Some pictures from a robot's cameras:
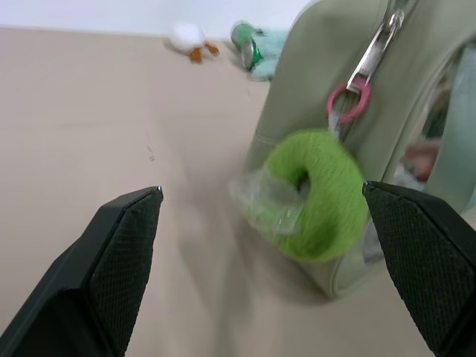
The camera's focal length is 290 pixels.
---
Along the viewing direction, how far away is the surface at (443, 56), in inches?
About 4.9 inches
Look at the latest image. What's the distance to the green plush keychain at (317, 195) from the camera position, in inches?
About 5.1 inches
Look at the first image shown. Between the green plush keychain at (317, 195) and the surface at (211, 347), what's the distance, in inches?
About 3.5 inches
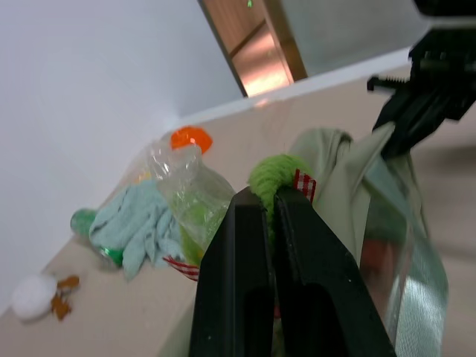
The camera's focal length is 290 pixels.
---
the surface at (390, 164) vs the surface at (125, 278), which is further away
The surface at (125, 278)
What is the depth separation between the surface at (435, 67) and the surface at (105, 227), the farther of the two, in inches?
About 10.3 inches
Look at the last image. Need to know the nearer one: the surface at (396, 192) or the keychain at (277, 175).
The keychain at (277, 175)
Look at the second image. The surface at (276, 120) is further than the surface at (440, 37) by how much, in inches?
About 17.5 inches
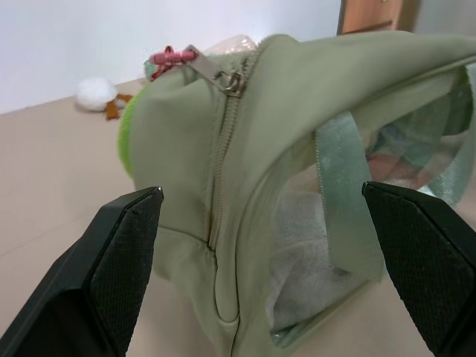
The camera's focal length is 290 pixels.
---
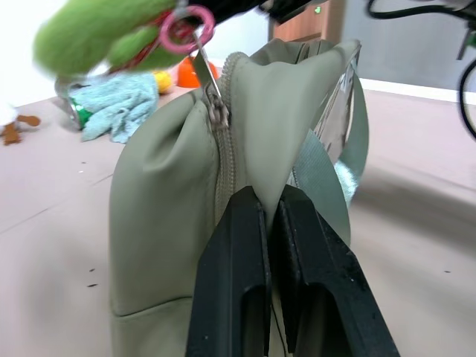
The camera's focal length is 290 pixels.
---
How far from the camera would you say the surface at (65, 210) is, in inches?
About 11.8 inches
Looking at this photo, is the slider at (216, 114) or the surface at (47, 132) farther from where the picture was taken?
The surface at (47, 132)
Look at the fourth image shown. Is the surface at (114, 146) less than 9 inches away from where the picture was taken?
No
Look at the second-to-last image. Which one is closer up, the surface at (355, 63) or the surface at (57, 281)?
The surface at (57, 281)
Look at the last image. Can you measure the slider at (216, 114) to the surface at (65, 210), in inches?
About 10.4 inches
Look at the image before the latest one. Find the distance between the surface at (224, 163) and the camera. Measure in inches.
About 4.7 inches
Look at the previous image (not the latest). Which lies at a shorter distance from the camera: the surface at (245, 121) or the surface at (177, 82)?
The surface at (245, 121)
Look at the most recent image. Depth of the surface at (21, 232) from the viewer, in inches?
About 10.8 inches
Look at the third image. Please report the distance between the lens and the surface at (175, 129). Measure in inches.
About 5.2 inches
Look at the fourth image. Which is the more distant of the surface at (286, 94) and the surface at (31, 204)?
The surface at (31, 204)
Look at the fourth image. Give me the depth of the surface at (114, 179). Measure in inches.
About 4.2 inches
